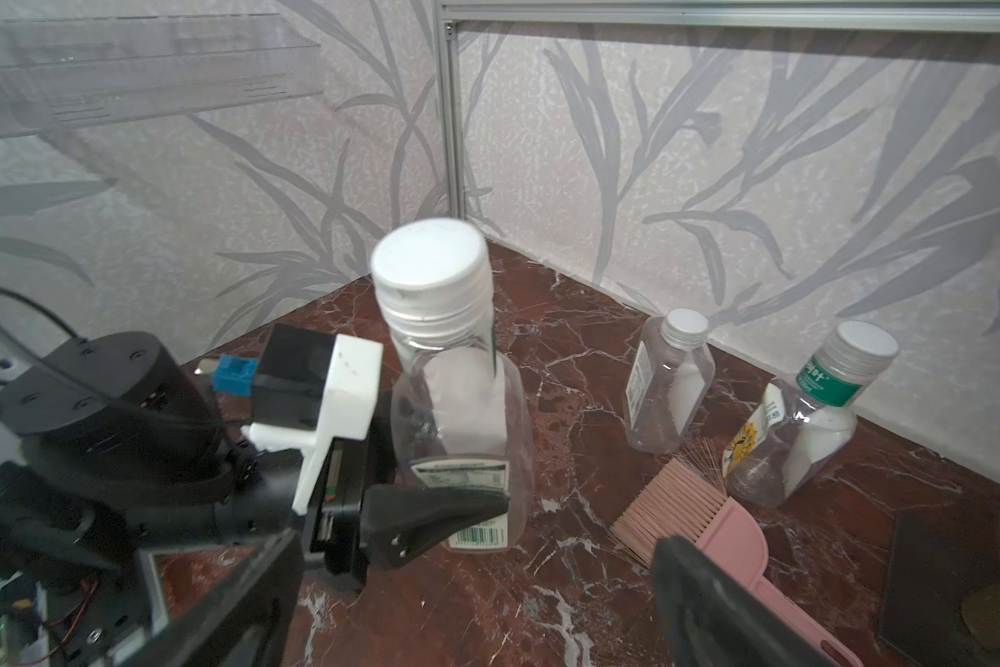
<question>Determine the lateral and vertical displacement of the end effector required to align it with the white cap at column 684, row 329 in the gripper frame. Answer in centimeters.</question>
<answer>Right: 20.5 centimetres, down: 7.2 centimetres.</answer>
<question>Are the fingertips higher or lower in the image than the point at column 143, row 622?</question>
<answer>Higher.</answer>
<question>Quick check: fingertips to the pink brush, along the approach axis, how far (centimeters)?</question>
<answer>Approximately 22.5 centimetres.</answer>
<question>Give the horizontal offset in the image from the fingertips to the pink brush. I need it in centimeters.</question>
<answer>Right: 22.1 centimetres.</answer>
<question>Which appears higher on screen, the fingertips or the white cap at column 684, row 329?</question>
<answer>The white cap at column 684, row 329.</answer>
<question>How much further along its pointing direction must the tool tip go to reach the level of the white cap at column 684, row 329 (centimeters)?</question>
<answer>Approximately 27.3 centimetres.</answer>
